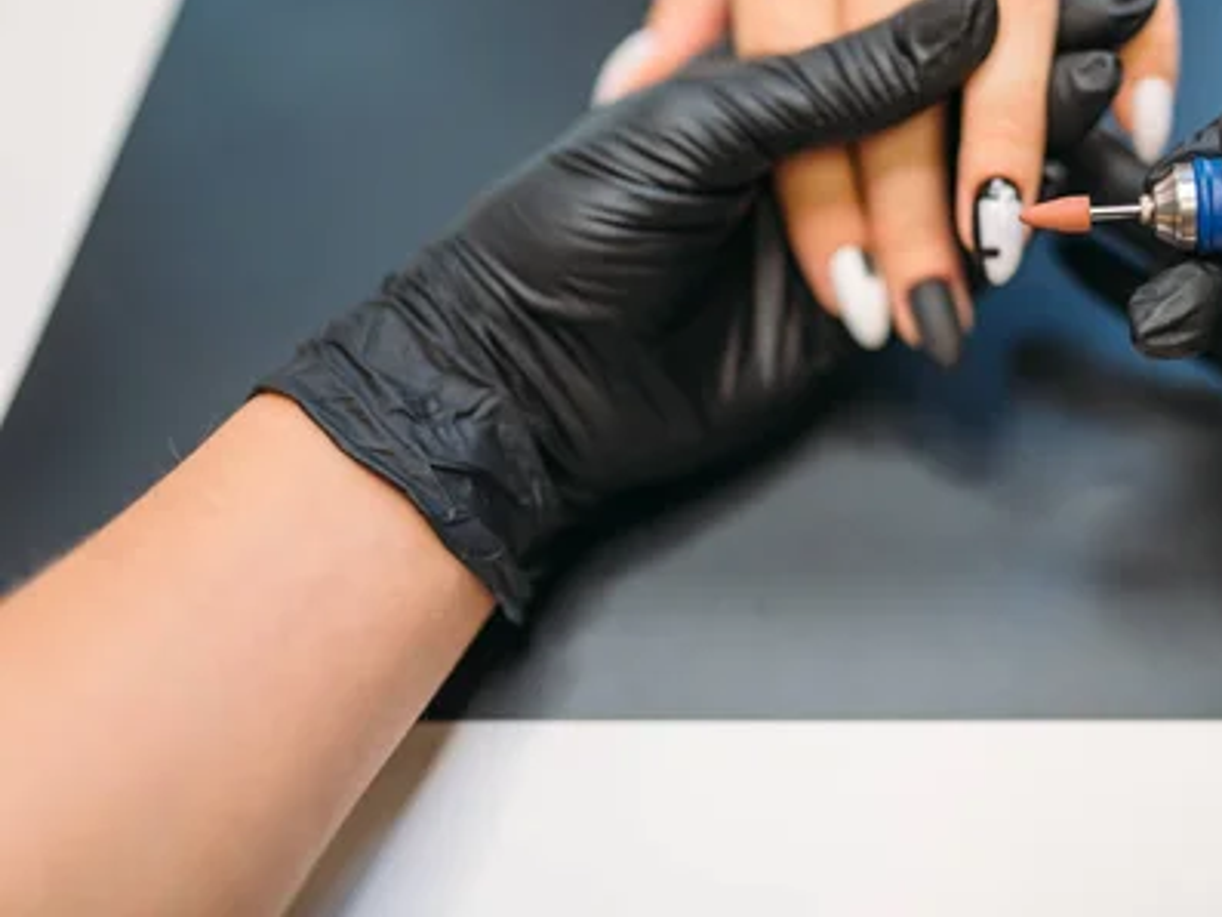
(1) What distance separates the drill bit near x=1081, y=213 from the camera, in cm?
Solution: about 47 cm
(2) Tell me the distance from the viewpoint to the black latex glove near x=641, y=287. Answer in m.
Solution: about 0.53 m
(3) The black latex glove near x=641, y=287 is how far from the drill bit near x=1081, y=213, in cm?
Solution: about 12 cm
